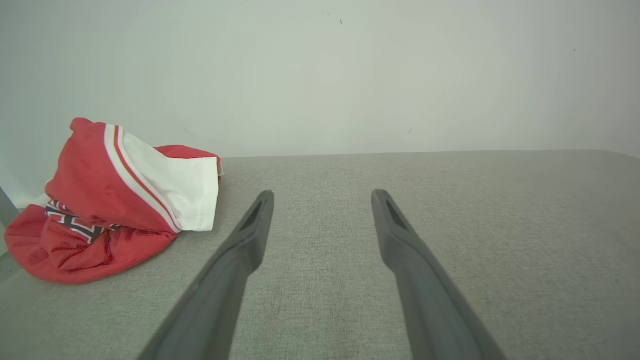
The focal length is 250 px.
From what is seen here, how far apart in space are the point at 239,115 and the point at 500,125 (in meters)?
0.710

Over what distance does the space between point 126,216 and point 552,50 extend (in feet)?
2.991

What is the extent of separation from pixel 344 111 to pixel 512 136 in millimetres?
483

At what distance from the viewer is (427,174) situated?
0.385m

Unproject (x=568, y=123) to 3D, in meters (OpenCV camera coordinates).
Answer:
(0.696, -0.193, 0.637)

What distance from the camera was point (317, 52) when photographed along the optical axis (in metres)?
0.564

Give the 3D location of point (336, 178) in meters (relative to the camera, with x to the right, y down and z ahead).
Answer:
(0.026, -0.020, 0.380)

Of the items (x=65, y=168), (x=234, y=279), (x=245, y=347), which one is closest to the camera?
(x=234, y=279)

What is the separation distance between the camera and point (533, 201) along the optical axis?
314 mm

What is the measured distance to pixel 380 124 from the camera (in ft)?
2.117

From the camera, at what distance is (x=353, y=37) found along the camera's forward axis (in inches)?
21.67

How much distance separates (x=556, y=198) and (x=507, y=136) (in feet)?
1.398

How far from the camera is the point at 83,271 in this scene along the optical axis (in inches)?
9.01

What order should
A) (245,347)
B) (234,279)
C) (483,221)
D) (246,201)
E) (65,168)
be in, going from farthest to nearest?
(246,201), (483,221), (65,168), (245,347), (234,279)

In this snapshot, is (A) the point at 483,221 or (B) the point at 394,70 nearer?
(A) the point at 483,221

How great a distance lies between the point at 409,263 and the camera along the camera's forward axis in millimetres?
74

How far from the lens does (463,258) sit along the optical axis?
0.789 feet

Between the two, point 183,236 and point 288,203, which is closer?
point 183,236

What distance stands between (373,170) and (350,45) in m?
0.347

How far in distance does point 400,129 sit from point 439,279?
0.646 meters

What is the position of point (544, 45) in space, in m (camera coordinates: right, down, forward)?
(0.545, -0.358, 0.549)

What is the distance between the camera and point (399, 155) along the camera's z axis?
1.522ft

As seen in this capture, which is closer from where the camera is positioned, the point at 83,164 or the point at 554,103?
the point at 83,164
